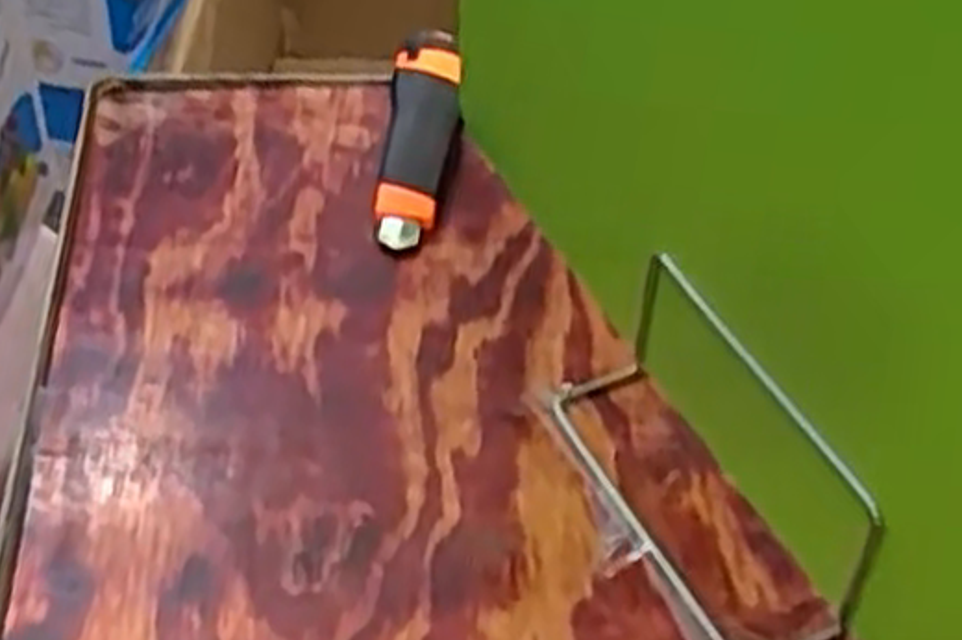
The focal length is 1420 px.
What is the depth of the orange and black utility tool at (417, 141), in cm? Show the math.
Edges: (433, 30), (402, 254)
Real size across the line of sight ≈ 11.5 cm
Size in the image = √((433 - 402)² + (254 - 30)²) = 226 px
Distance = focal length × real size / size in the image = 1420 × 11.5 / 226 = 72.3 cm
